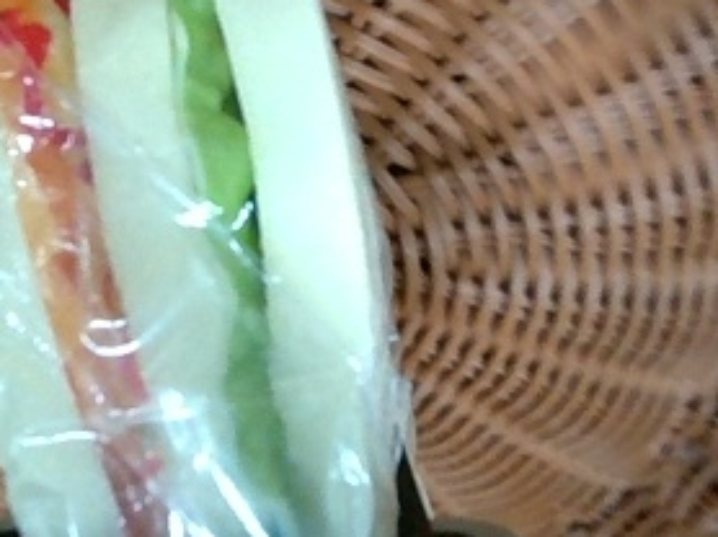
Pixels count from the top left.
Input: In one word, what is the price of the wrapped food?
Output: Unknown
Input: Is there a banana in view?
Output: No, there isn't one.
Input: Range to the surface at <143, 401>? I need it in centimetres.
Output: 12.5cm.
Input: Tell me how far into the scene the basket floor at <670, 163> sits, measured from the camera. I need it in centimetres.
Output: Roughly 18.4cm.
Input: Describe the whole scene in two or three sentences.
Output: A sandwich in clear plastic wrap fills the left side of the view, with pale bread, a green leafy layer and a red-orange filling. To its right is a brown woven wicker surface, and a bit of something dark shows at the bottom edge.
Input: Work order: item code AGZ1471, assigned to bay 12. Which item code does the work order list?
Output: The work order lists item code AGZ1471.
Input: Give the 3D distance separating the basket floor at <670, 163> and the sandwich at <164, 287>. I need it in centimetres.
Output: Estimated: 10.3cm.
